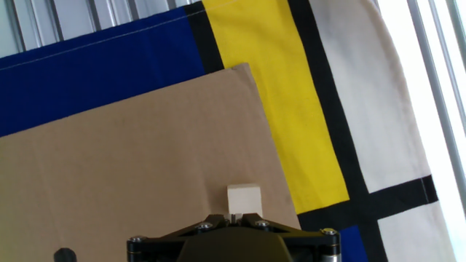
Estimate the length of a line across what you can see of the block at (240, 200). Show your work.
Actual size: about 3.0 cm
Endpoints: (228, 200), (261, 200)
Size in pixels = 261 - 228 = 33 px
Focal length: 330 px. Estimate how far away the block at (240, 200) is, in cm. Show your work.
Distance = focal length * actual size / size in pixels = 330 * 3.0 / 33 = 30.0 cm
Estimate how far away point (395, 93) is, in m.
0.336
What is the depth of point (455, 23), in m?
0.341
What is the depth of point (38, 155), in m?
0.328
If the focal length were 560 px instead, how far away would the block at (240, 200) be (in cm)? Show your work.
Distance = focal length * actual size / size in pixels = 560 * 3.0 / 33 = 50.9 cm
